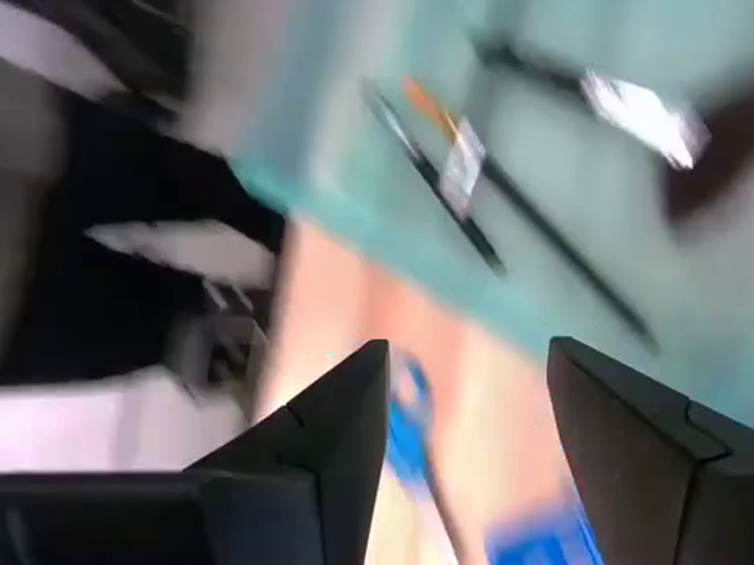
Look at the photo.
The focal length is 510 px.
distance from fingertips to the tray @ (338, 94)? Round it.
23cm
